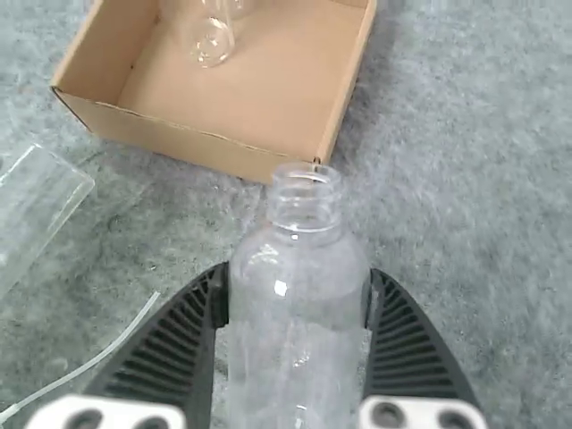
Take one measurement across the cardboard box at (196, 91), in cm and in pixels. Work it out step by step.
Real size ≈ 16.2 cm
Opposite edges: (54, 91), (351, 91)
Apparent size = 351 - 54 = 297 px
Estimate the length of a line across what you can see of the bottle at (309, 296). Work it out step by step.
Real size ≈ 4.1 cm
Opposite edges: (230, 294), (361, 298)
Apparent size = √((361 - 230)² + (298 - 294)²) = 131 px
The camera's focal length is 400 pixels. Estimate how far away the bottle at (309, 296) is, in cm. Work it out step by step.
Distance = focal length · real size / apparent size = 400 · 4.1 / 131 = 12.5 cm
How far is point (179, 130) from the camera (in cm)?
21.5
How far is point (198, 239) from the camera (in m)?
0.25
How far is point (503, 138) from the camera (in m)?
0.27
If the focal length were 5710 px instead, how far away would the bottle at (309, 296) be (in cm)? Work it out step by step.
Distance = focal length · real size / apparent size = 5710 · 4.1 / 131 = 178.7 cm
